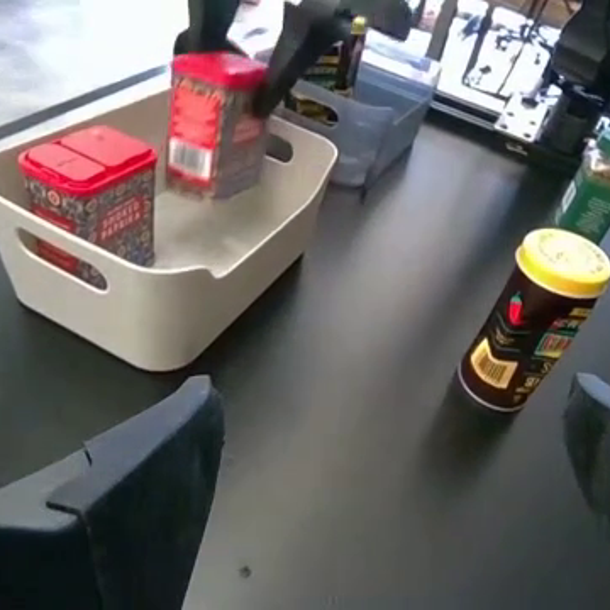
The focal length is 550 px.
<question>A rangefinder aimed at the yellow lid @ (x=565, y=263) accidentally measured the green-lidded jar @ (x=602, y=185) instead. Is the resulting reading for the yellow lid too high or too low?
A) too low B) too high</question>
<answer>B</answer>
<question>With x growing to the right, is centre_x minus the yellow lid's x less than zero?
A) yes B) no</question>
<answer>A</answer>
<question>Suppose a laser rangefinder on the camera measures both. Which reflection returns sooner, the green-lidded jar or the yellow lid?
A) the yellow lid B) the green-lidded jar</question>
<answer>A</answer>
